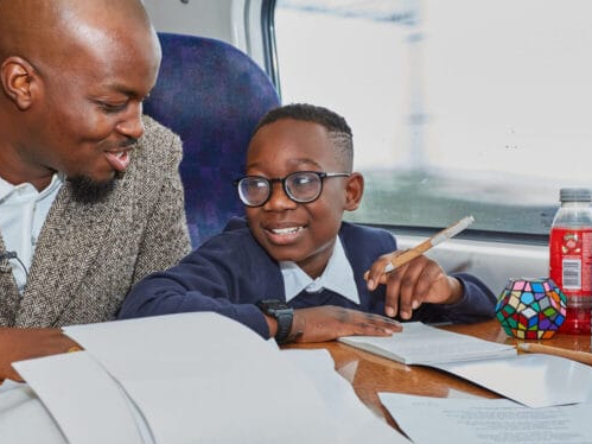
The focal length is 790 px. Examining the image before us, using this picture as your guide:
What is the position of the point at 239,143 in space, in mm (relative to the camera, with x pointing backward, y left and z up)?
(-2061, 148, 205)

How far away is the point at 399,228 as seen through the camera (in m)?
2.38

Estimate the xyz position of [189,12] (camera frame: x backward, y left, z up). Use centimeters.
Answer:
(-270, 36, 71)

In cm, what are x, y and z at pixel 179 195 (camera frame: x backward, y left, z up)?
(-169, 25, 6)

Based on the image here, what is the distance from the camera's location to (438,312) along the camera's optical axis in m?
1.52

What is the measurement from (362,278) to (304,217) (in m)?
0.20

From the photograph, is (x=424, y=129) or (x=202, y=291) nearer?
(x=202, y=291)

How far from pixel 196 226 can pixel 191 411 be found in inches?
54.0

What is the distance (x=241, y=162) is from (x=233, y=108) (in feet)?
0.46

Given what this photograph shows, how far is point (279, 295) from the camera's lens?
1.56 metres

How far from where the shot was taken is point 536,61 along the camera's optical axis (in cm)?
189

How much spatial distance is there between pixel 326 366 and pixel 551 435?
0.29m

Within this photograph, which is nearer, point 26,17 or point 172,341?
point 172,341

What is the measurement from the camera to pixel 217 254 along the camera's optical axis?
1.51 meters

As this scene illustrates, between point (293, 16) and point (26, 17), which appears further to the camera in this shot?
point (293, 16)

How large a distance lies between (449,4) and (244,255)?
38.0 inches

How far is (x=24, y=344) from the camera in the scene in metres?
1.01

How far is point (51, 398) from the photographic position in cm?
68

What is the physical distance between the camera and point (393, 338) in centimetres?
126

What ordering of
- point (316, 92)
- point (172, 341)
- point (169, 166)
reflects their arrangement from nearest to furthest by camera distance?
point (172, 341)
point (169, 166)
point (316, 92)

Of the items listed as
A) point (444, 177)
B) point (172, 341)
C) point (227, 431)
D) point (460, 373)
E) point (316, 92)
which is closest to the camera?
point (227, 431)

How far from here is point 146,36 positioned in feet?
4.46

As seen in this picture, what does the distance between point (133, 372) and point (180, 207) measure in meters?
1.00
